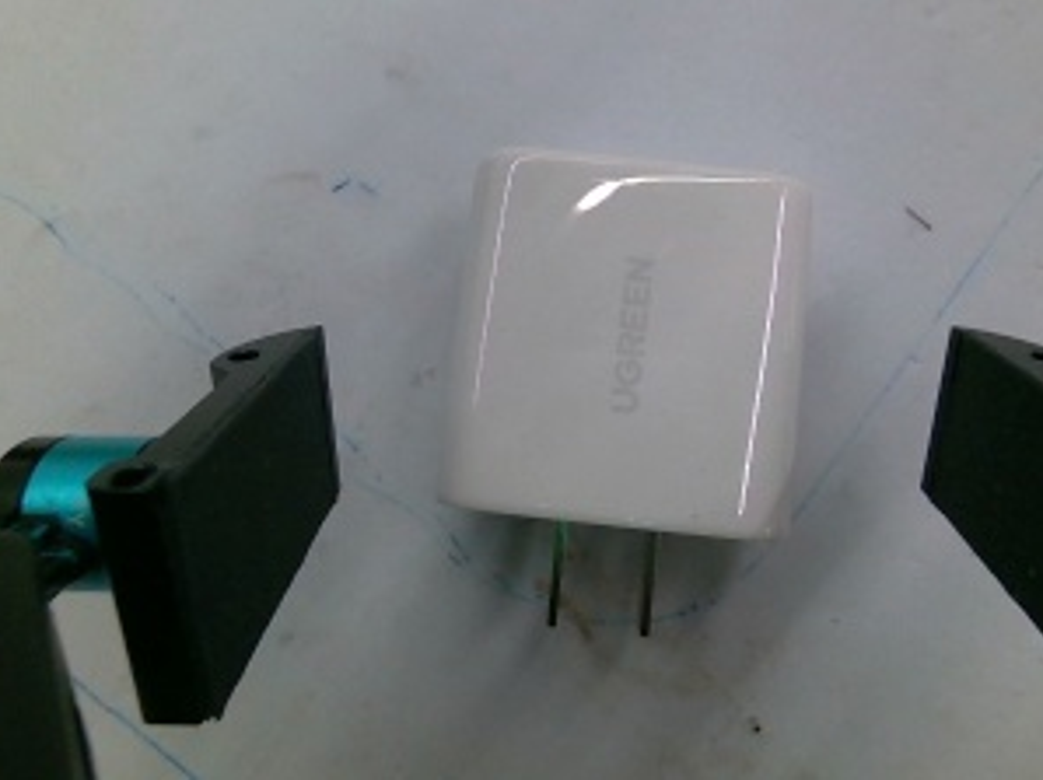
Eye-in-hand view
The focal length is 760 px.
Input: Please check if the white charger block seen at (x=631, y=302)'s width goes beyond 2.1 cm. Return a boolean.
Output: True
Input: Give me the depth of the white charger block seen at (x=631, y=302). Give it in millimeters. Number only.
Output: 98
